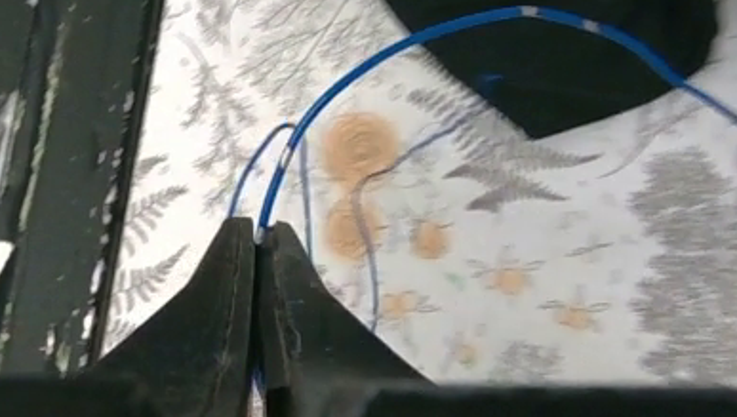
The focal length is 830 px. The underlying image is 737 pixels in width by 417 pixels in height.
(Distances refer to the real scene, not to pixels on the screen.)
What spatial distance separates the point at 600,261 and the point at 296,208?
153 mm

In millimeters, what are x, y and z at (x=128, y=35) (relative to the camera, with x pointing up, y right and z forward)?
(93, -129, 423)

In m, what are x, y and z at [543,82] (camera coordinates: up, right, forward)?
(0.061, 0.083, 0.407)

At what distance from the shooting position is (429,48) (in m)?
0.415

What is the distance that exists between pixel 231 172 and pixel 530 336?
16.9cm

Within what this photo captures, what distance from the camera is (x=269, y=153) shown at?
0.423 metres

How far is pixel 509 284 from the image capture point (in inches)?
16.70

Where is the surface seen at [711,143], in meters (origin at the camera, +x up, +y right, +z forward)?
(0.034, 0.170, 0.435)

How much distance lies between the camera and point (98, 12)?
1.388 feet

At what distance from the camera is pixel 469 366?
420mm

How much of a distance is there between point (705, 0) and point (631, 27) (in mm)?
39

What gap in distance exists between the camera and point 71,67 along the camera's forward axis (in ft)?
1.377

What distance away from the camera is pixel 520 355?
422 mm

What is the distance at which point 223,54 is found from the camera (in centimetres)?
42.6

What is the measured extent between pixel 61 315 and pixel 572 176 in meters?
0.268

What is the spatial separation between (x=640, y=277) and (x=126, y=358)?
378mm

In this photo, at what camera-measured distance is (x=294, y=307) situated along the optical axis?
10.1cm

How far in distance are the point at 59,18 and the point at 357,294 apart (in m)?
0.215
